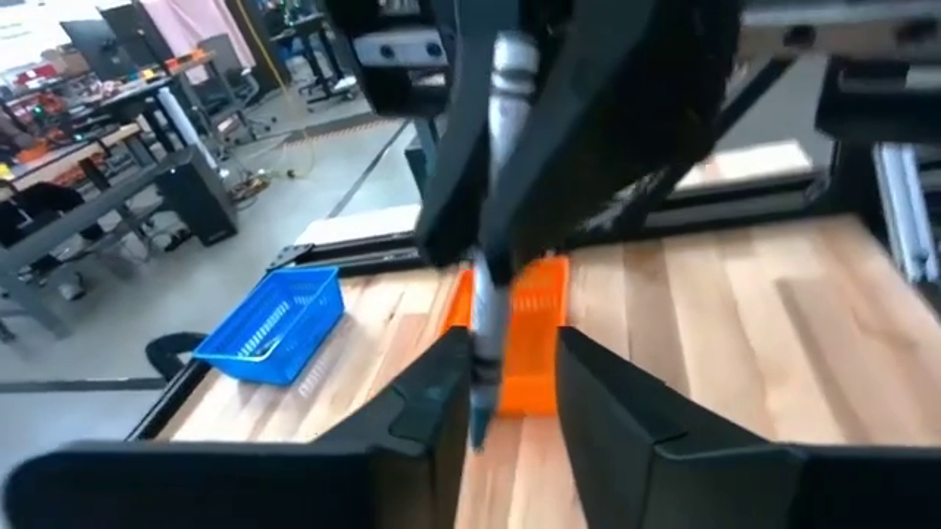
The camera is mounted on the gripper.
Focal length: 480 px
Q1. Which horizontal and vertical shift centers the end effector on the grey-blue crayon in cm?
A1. left by 0.1; up by 6.5

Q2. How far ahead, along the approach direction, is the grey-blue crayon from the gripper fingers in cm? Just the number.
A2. 1.4

